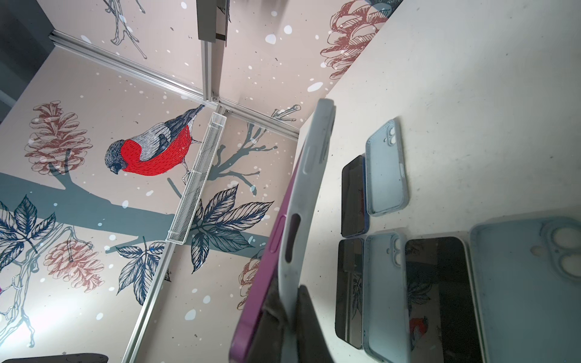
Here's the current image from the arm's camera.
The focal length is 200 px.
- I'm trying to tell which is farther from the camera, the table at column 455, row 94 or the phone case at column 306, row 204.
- the table
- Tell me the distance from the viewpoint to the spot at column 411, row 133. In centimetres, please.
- 31.4 centimetres
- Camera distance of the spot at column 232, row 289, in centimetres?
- 73.9 centimetres
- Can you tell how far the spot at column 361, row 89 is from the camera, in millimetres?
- 499 millimetres
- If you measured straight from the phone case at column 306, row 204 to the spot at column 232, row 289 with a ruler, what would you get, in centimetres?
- 76.5 centimetres
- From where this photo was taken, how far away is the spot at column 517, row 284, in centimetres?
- 16.6 centimetres
